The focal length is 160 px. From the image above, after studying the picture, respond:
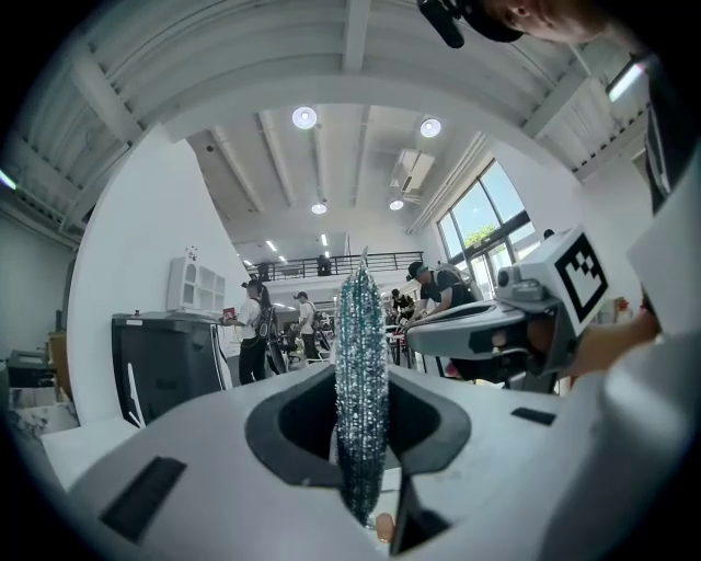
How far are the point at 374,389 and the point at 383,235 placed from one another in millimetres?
6525

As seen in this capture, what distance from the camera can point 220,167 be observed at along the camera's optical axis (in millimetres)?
3560

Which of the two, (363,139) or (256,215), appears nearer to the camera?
(363,139)

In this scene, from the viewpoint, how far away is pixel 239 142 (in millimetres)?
3212

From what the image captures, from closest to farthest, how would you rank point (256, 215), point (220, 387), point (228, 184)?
point (220, 387), point (228, 184), point (256, 215)

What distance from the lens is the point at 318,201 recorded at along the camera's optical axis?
235.74 inches

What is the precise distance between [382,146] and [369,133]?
22.69 inches

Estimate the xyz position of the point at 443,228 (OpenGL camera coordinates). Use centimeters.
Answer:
(322.0, 179.3, -521.5)

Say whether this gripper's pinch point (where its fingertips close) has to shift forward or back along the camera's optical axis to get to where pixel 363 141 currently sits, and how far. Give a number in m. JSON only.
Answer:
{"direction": "forward", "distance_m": 3.683}

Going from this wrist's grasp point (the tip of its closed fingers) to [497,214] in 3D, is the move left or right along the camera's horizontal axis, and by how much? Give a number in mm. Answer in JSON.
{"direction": "right", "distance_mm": 3525}

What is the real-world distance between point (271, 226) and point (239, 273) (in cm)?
318.4

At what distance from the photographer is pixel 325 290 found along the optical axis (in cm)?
621.6

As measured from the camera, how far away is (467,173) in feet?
11.09

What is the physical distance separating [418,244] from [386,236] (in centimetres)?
139.0

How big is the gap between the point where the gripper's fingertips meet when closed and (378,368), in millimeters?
38

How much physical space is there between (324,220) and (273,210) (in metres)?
2.15

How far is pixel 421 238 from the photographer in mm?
6118

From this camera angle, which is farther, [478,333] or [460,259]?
[460,259]

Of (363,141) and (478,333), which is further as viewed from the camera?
(363,141)

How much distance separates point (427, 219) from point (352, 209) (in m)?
2.90

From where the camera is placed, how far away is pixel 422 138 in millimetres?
3469

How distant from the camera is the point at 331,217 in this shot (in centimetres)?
607.3

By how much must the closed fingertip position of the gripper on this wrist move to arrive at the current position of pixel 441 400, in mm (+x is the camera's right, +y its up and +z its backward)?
(29, 3, 57)

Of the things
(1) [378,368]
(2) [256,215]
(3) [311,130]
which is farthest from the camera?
(2) [256,215]

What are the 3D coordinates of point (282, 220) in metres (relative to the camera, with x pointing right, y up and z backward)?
(-2.716, 2.281, -5.909)

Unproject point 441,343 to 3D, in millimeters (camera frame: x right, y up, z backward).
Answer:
(59, -42, -95)

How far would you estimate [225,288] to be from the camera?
8.690 feet
